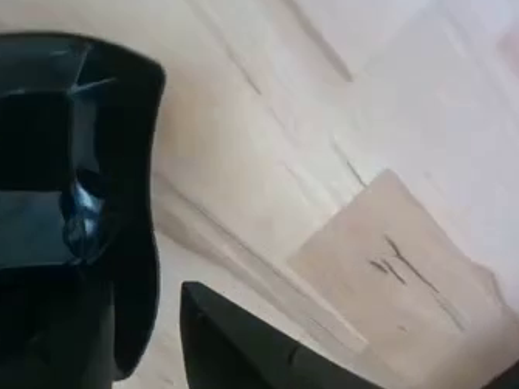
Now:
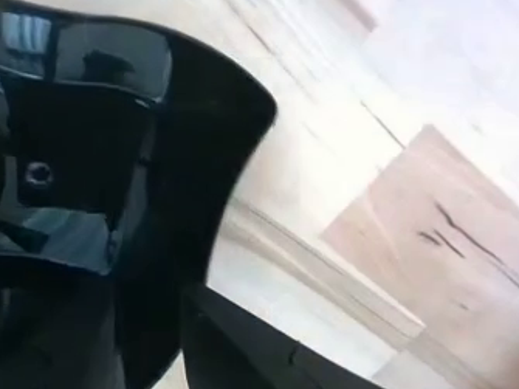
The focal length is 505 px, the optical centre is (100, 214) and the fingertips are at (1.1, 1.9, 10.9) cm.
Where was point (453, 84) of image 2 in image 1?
[412, 136]
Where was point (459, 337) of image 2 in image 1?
[395, 353]
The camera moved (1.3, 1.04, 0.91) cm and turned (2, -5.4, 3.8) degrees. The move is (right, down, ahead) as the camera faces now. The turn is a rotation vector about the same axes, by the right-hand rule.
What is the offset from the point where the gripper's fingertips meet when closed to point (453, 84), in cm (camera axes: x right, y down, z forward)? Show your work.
Same point in image 1: (412, 136)
Lens distortion: small
Without the rotation = (412, 136) rotated by (-2, 5.4, -3.8) degrees = (474, 126)
Shift in y = 126 - 84 = 42 px
Pixels from centre = 126 - 214 = -88 px
Depth = (focal length * move down - pixels from centre * move ahead) / shift = (505 * 1.04 - (-88) * 0.91) / 42 = (525.2 - (-80.08)) / 42 = 605.28 / 42 = 14.4 cm
Right of the camera ~ 10.2 cm
Down from the camera ~ -3.8 cm
From the fingertips = (right, down, depth) - fingertips = (10.2, -3.8, 14.4) - (1.1, 1.9, 10.9) = (9.1, -5.7, 3.5) cm
Between the fingers? no
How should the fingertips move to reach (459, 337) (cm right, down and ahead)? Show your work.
Same point in image 1: (395, 353)
Lens distortion: small
Without the rotation = (395, 353) rotated by (-2, 5.4, -3.8) degrees = (476, 359)
Shift in y = 359 - 337 = 22 px
Pixels from centre = 359 - 214 = 145 px
Depth = (focal length * move down - pixels from centre * move ahead) / shift = (505 * 1.04 - 145 * 0.91) / 22 = (525.2 - 131.95) / 22 = 393.25 / 22 = 17.9 cm
Right of the camera ~ 12.9 cm
Down from the camera ~ 4.4 cm
From the fingertips = (right, down, depth) - fingertips = (12.9, 4.4, 17.9) - (1.1, 1.9, 10.9) = (11.8, 2.5, 7.0) cm
Between the fingers? no
